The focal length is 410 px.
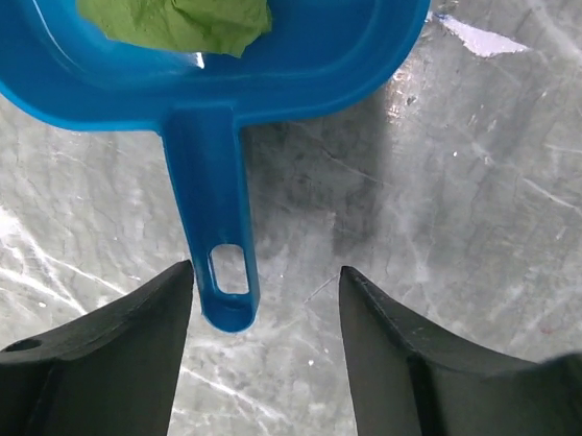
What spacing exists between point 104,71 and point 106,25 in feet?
0.048

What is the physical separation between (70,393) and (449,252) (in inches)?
5.29

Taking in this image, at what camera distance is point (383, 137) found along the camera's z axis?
13.4cm

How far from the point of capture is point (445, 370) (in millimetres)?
56

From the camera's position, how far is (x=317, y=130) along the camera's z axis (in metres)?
0.134

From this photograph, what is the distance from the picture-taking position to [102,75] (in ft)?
0.394

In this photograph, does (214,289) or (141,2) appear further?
(214,289)

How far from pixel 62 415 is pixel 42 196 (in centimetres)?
11.3

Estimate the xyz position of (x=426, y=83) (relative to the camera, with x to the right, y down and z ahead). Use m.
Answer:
(0.041, -0.041, 0.125)

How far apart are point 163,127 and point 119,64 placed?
0.033 metres

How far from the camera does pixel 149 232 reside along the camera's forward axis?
0.158 meters

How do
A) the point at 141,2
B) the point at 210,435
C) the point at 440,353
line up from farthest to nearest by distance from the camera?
the point at 210,435 → the point at 141,2 → the point at 440,353

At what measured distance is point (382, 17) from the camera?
0.113m

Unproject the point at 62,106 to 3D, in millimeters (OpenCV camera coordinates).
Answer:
(-61, -29, 107)

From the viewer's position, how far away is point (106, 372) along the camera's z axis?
0.257 ft

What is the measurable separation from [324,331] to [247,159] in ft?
0.285

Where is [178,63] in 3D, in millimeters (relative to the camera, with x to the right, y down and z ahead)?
(-33, -46, 120)

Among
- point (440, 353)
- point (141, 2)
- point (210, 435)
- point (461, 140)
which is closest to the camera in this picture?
point (440, 353)

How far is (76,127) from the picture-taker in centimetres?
10.5

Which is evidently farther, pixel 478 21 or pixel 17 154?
pixel 17 154

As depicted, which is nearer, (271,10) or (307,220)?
(271,10)

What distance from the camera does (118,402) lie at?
8.4 centimetres

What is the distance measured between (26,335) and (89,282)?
0.054 m
